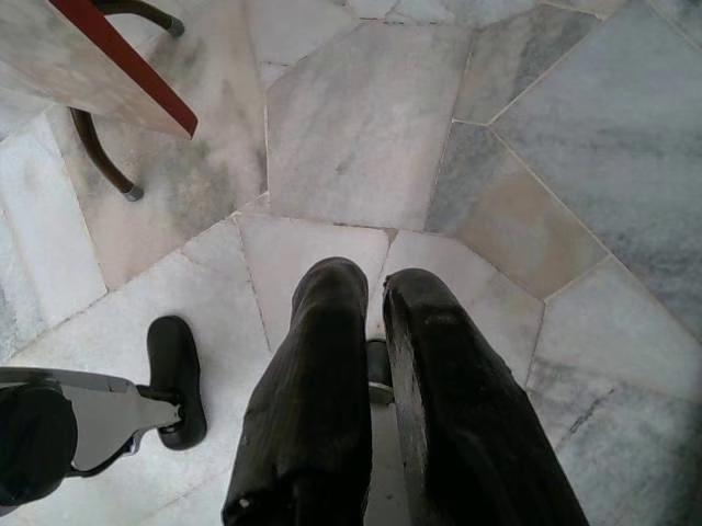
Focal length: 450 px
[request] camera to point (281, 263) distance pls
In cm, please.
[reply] about 65.9 centimetres
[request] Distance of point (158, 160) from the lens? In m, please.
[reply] about 0.688 metres
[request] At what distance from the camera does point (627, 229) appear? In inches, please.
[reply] about 24.7 inches
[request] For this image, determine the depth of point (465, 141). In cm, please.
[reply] about 65.4 centimetres
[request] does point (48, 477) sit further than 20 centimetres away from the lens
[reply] yes
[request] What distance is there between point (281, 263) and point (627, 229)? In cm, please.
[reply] about 50.2 centimetres
